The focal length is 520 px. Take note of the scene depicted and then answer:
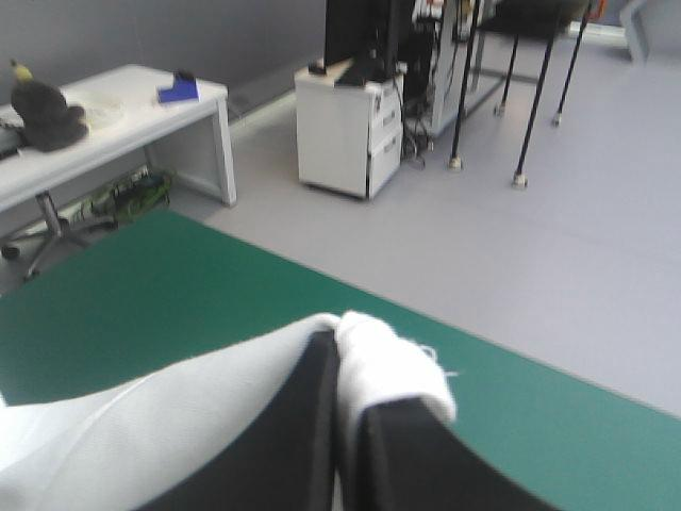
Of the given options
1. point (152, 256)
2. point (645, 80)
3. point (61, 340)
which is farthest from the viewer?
point (645, 80)

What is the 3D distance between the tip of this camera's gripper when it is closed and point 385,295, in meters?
1.92

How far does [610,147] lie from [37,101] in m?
2.88

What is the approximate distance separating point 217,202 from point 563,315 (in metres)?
1.62

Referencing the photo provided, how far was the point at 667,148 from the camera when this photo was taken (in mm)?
3051

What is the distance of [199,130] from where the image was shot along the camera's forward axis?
2.50m

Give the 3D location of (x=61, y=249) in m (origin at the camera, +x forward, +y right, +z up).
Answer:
(2.369, -1.243, -0.084)

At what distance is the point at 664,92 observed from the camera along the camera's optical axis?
149.24 inches

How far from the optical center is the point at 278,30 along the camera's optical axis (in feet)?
11.52

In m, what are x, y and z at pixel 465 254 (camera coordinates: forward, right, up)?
(2.225, 0.533, -0.102)

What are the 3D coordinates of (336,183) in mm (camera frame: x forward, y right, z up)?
(2585, -13, 233)

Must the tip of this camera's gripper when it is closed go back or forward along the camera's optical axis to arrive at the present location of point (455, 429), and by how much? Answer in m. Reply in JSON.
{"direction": "forward", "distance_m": 0.563}

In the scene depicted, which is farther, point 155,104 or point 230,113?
point 230,113

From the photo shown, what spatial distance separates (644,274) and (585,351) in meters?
0.57

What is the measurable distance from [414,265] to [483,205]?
1.975ft

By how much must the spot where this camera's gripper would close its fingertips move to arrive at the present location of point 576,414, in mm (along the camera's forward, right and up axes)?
(585, 314, -213)

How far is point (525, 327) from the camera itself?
6.174 ft

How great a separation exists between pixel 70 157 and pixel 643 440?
179.4cm

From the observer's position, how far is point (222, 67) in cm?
318.7

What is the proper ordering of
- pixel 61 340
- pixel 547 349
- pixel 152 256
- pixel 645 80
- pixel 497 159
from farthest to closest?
pixel 645 80 → pixel 497 159 → pixel 547 349 → pixel 152 256 → pixel 61 340

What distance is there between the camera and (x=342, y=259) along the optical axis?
2205 millimetres

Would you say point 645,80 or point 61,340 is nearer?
point 61,340

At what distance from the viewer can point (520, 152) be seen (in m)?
3.01

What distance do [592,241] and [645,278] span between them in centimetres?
27.5

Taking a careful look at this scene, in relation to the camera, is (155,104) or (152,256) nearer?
(152,256)

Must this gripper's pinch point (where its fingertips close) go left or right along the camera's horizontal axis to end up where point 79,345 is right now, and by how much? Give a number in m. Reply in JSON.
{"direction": "left", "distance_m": 0.394}

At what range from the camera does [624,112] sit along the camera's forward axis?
349.6cm
